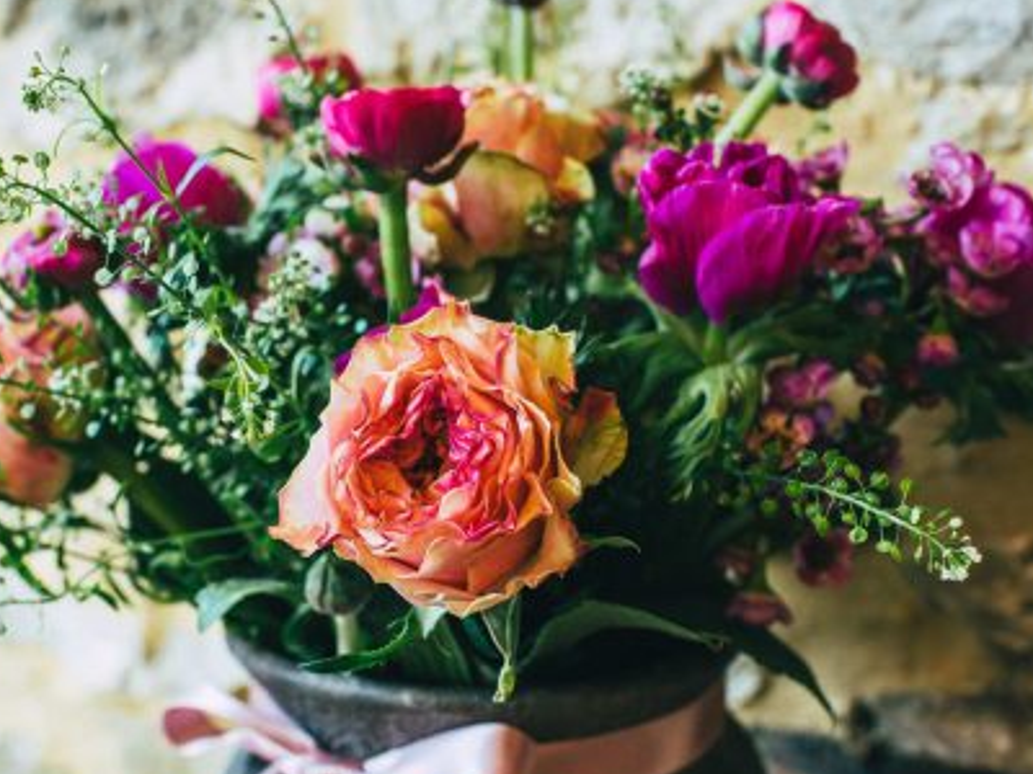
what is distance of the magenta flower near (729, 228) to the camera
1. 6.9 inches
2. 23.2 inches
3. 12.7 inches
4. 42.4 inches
2
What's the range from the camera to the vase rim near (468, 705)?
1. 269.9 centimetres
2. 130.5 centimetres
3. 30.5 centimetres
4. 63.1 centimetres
4
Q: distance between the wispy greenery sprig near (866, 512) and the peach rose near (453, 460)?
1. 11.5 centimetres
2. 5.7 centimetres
1
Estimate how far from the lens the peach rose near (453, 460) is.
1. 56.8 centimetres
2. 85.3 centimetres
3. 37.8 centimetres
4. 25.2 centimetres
1
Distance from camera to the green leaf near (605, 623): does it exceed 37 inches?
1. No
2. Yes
1
